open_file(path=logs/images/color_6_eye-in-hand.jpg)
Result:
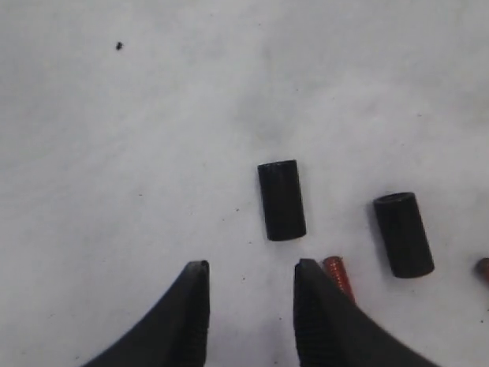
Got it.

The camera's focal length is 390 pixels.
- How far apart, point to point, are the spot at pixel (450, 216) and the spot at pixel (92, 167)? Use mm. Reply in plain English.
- Roughly 172 millimetres.
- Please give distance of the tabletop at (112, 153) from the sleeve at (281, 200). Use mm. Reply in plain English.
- Roughly 84 millimetres in a straight line.
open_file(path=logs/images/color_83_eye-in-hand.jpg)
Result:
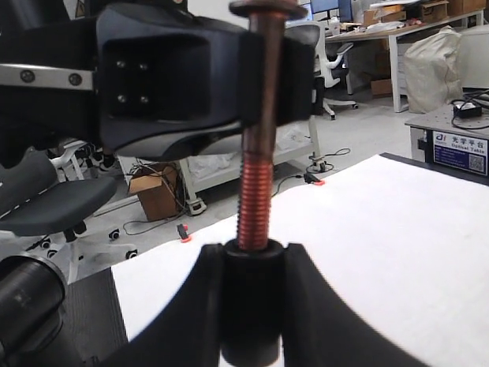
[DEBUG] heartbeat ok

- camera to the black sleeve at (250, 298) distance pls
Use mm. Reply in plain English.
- Somewhere near 103 millimetres.
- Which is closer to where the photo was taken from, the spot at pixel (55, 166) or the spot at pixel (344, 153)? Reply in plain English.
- Looks like the spot at pixel (55, 166).
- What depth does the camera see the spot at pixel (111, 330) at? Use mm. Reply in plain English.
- Somewhere near 534 millimetres.
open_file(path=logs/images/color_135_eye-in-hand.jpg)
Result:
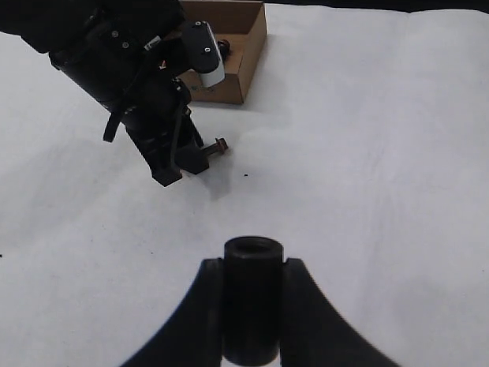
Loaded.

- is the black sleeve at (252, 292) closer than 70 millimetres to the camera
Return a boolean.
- False
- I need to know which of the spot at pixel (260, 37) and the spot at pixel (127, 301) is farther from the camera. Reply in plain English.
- I think the spot at pixel (260, 37).
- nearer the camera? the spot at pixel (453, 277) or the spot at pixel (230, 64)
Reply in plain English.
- The spot at pixel (453, 277) is closest.
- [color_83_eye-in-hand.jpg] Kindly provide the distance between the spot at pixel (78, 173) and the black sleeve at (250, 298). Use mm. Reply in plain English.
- Close to 3062 millimetres.
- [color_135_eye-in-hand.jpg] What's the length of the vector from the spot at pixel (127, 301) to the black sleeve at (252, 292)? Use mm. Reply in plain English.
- Looks like 308 millimetres.
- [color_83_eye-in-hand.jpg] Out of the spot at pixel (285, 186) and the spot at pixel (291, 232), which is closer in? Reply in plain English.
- I'd say the spot at pixel (291, 232).
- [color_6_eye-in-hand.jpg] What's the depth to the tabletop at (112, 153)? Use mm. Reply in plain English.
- The tabletop at (112, 153) sits about 187 millimetres away.
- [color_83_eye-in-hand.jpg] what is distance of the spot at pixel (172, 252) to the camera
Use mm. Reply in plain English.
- It's roughly 690 millimetres from the lens.
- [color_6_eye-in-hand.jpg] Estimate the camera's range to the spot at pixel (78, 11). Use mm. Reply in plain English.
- Estimated at 181 millimetres.
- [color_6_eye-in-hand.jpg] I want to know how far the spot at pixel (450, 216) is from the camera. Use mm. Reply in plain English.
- Roughly 183 millimetres.
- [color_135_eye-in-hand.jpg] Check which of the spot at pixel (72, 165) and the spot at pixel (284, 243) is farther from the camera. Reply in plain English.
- The spot at pixel (72, 165) lies farther out.
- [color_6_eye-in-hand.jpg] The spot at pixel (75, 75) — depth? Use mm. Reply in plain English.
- The camera is 184 millimetres from the spot at pixel (75, 75).
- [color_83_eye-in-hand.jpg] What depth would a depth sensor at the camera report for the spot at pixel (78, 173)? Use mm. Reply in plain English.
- The camera is 2901 millimetres from the spot at pixel (78, 173).
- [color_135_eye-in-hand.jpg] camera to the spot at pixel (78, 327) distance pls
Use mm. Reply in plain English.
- Depth: 370 millimetres.
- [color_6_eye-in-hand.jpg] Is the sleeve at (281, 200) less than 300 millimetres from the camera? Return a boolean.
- True
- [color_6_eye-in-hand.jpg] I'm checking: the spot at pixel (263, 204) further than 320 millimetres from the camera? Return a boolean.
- False
